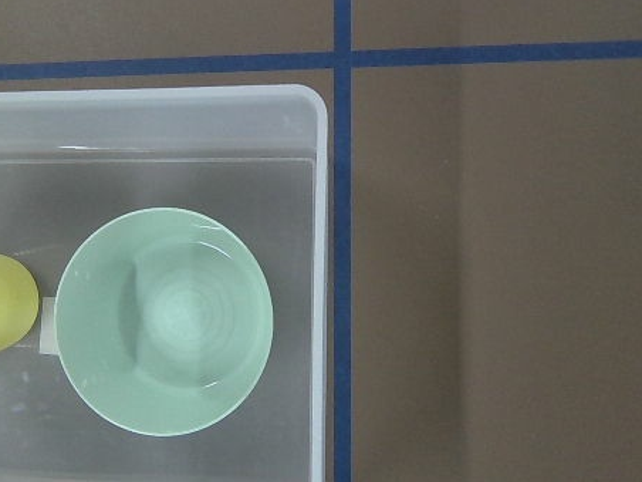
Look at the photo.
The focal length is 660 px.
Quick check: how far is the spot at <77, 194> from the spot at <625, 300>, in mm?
Straight line: 327mm.

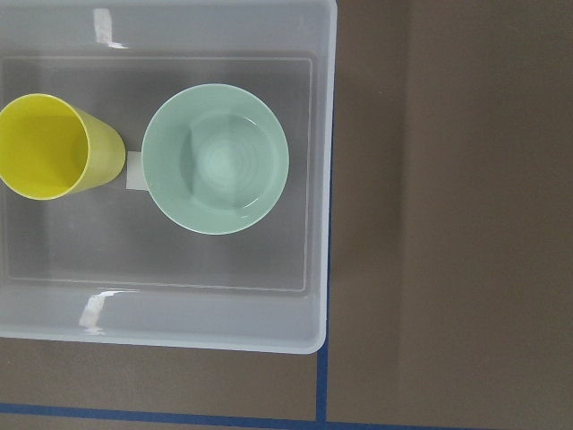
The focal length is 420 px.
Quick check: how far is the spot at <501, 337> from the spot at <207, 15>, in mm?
Straight line: 372mm.

